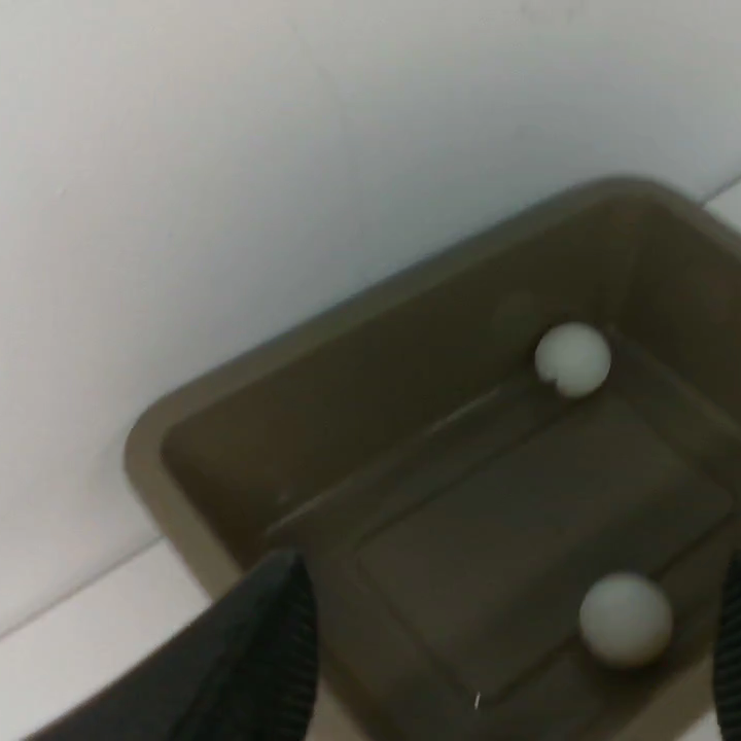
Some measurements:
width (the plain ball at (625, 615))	1.6 inches
